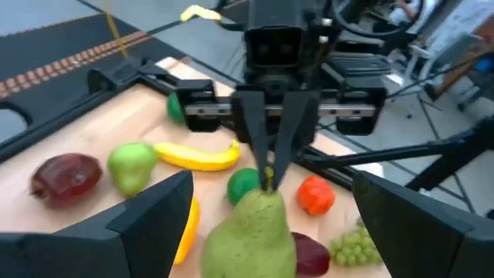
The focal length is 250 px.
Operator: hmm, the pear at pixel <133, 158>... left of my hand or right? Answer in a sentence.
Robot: With respect to the fingers, the pear at pixel <133, 158> is located on the left.
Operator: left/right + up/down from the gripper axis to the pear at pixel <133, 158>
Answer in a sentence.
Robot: In gripper coordinates, pointing the fingers straight at the pear at pixel <133, 158> calls for a shift of 0.199 metres to the left and 0.109 metres down.
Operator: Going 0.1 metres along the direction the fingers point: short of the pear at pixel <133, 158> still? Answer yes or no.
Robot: yes
